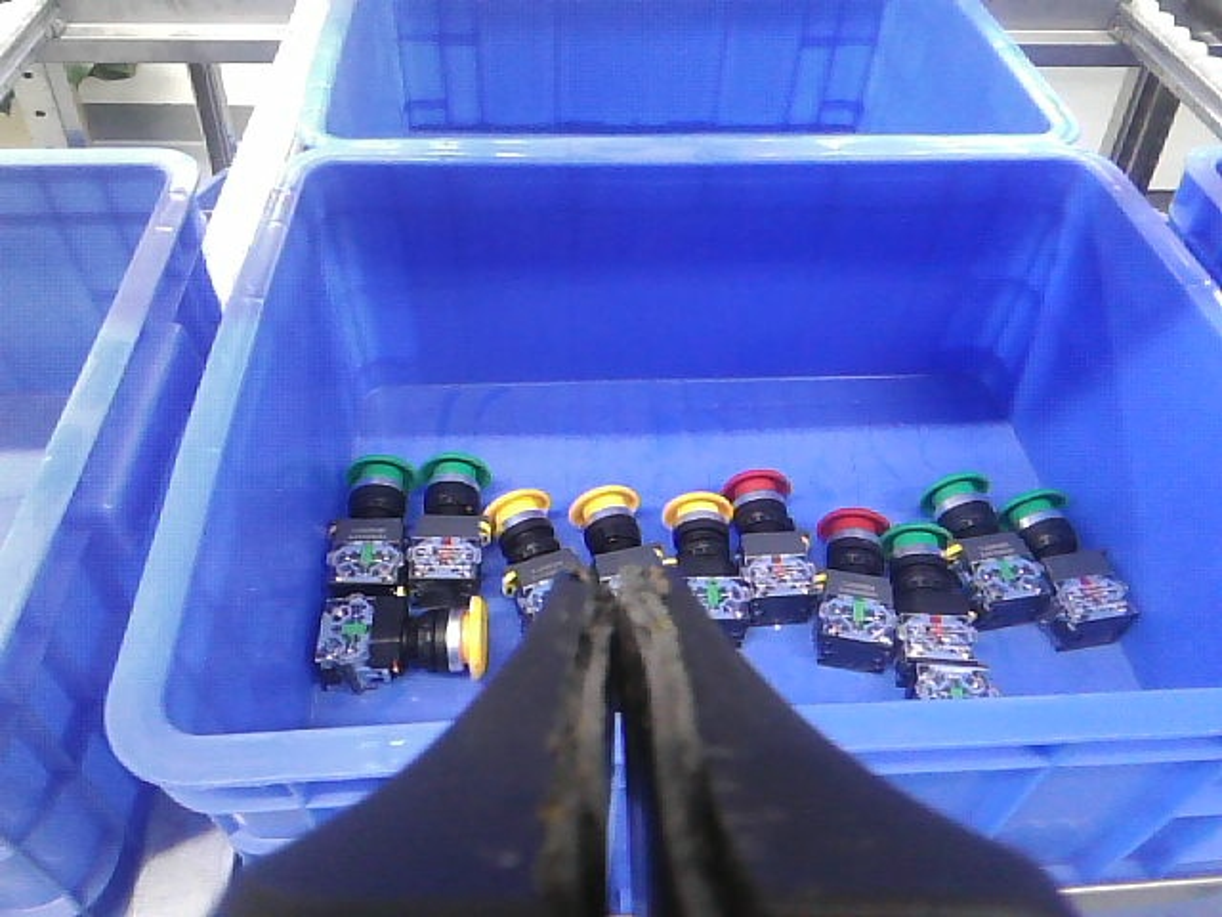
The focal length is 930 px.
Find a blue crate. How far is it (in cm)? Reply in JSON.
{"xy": [409, 67], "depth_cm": 76.3}
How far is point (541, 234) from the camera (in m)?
0.505
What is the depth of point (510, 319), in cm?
54.7
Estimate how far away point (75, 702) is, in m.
0.339
